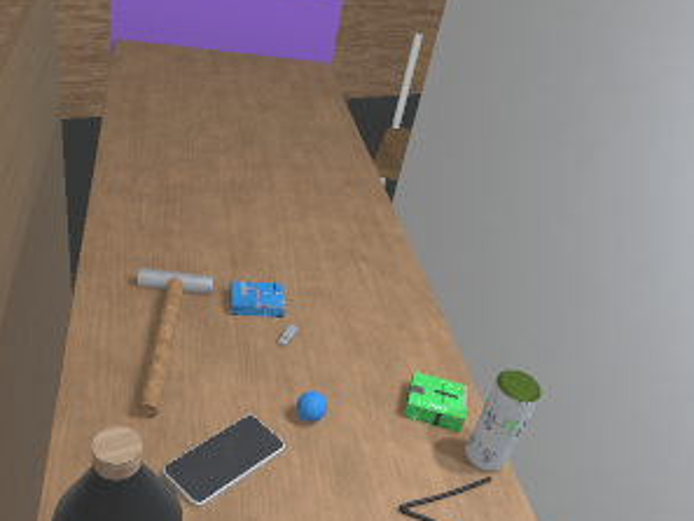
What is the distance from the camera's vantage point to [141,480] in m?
0.438

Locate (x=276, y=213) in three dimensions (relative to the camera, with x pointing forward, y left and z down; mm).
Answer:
(1303, 131, -83)

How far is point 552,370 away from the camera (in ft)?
4.504

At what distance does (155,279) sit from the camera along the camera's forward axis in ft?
3.411

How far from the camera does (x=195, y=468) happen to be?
0.785m

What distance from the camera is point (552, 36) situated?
146.9cm

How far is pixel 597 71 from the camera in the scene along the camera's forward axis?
131.5 cm

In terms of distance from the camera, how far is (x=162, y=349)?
91.2cm

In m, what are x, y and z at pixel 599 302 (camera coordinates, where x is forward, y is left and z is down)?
(1.251, -0.436, 0.076)

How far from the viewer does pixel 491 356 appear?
5.299ft

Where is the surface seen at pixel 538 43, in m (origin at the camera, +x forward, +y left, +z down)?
(1.520, -0.389, -0.440)

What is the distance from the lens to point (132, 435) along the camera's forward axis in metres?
0.433
